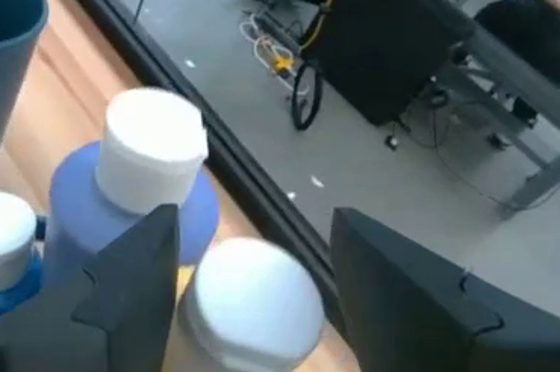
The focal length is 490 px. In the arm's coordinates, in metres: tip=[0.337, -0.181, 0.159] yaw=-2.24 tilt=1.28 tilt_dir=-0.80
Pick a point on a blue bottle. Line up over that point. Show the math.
Blue bottle: at (140, 173)
Where the gripper would land: (265, 259)
Offset right in the picture ≈ -0.030 m
Offset up in the picture ≈ 0.022 m
Picture right, in the arm's axes = (cos(yaw), sin(yaw)) = (cos(-2.24), sin(-2.24)) = (-0.620, -0.784)
Picture up, in the arm's axes = (-sin(yaw), cos(yaw)) = (0.784, -0.620)
Move = offset right * picture right + offset up * picture up = -0.030 * (-0.620, -0.784) + 0.022 * (0.784, -0.620) = (0.036, 0.010) m
New position = tip + move = (0.337, -0.181) + (0.036, 0.010) = (0.373, -0.171) m
Length of the move = sqrt(0.036^2 + 0.010^2) = 0.037 m
Lined up before moving (within 0.02 m)? 0.037 >= 0.02, so no
